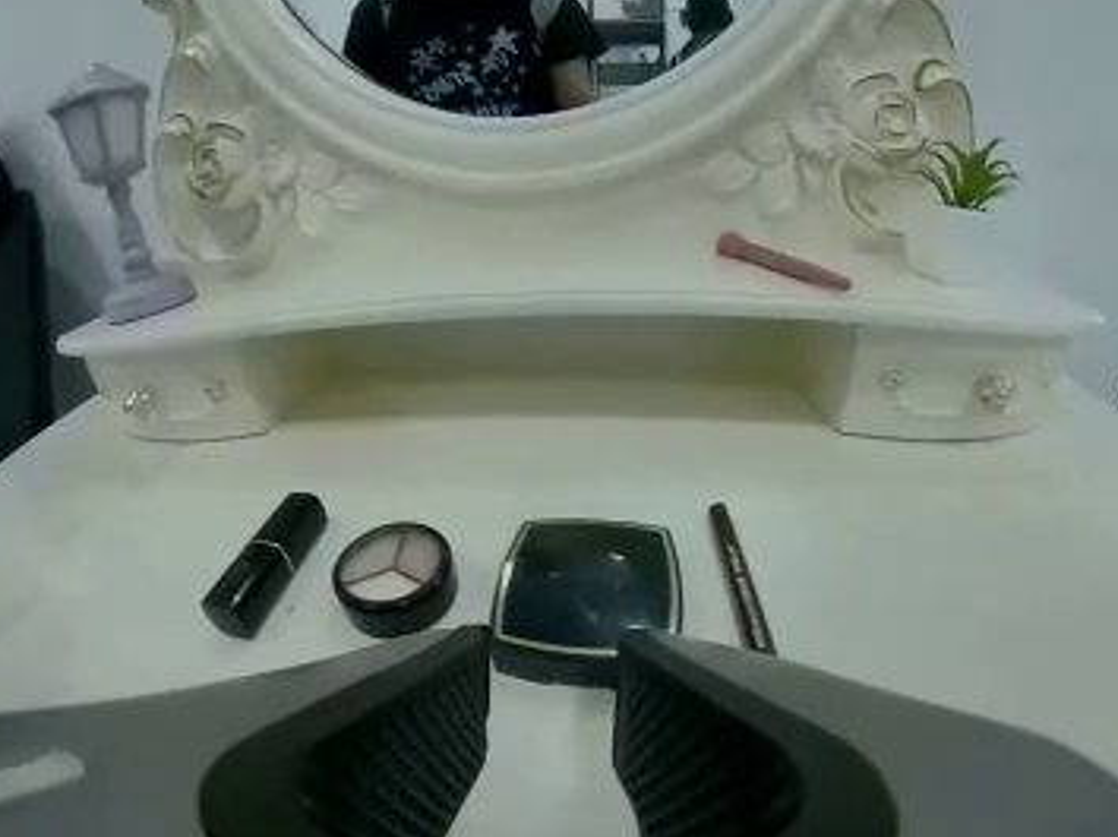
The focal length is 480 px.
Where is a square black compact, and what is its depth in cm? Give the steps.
Position in the image: (592, 582)
Endpoints: (495, 593), (681, 607)
Size in pixels = √((681 − 495)² + (607 − 593)²) = 187 px
True size ≈ 6.6 cm
Distance from the camera = focal length × true size / size in pixels = 480 × 6.6 / 187 = 16.9 cm
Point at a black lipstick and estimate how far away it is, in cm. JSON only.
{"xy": [266, 563], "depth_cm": 17.8}
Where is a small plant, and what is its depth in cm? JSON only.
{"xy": [967, 178], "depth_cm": 22.5}
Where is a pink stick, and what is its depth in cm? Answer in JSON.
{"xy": [784, 266], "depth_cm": 25.7}
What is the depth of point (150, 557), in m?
0.20
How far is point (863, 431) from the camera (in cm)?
26.5
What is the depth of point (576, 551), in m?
0.18
